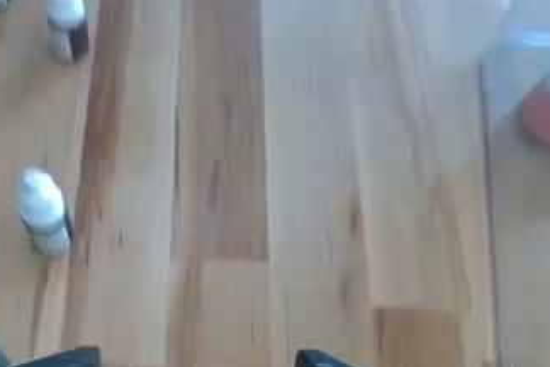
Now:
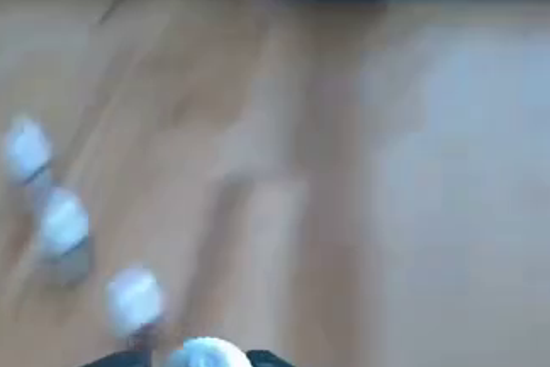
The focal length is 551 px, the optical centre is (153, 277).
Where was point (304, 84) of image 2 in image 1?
out of view
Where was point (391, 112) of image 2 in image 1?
out of view
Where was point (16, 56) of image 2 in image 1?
out of view
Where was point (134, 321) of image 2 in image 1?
[72, 20]
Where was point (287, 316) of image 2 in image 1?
[192, 17]
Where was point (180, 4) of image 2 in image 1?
out of view
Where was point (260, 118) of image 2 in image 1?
out of view
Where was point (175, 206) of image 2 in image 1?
out of view
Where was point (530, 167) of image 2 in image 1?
out of view
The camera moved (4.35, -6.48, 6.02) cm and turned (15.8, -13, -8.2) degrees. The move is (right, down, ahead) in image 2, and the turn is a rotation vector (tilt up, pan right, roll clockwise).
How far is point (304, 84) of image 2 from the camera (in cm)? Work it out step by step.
Same point in image 1: out of view, so can't triangulate
Depth ≈ 35.3 cm
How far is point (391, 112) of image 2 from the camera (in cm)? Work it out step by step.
Same point in image 1: out of view, so can't triangulate
Depth ≈ 32.7 cm
